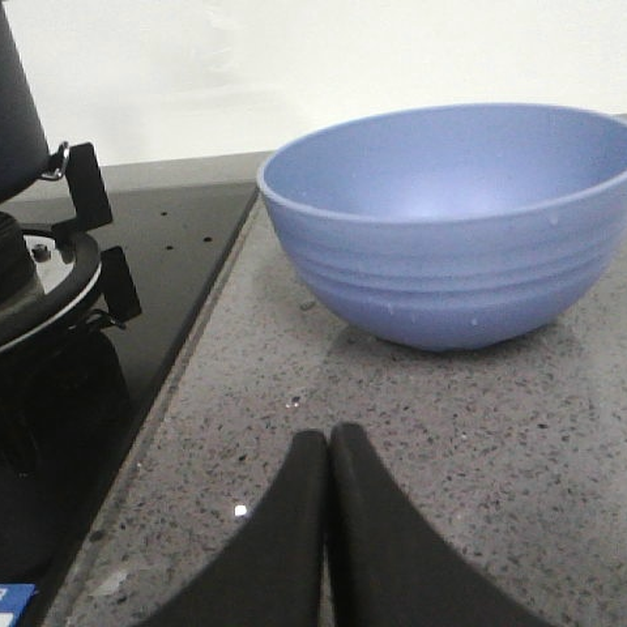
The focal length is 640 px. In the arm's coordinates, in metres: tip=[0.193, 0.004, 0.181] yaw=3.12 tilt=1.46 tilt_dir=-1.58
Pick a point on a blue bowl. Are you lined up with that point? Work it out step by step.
Blue bowl: pixel (459, 221)
Spot straight below the gripper: below the picture
Gap right in the picture ≈ 0.040 m
Gap up in the picture ≈ 0.088 m
Picture right, in the arm's axes = (cos(yaw), sin(yaw)) = (cos(3.12), sin(3.12)) = (-1.000, 0.022)
Picture up, in the arm's axes = (-sin(yaw), cos(yaw)) = (-0.022, -1.000)
Move = gap right × picture right + gap up × picture up = 0.040 × (-1.000, 0.022) + 0.088 × (-0.022, -1.000) = (-0.042, -0.087) m
Target = tip + move = (0.193, 0.004) + (-0.042, -0.087) = (0.151, -0.083) m
Length of the move = √((-0.042)² + (-0.087)²) = 0.097 m
Lined up (within 0.02 m)? 0.097 ≥ 0.02, so no
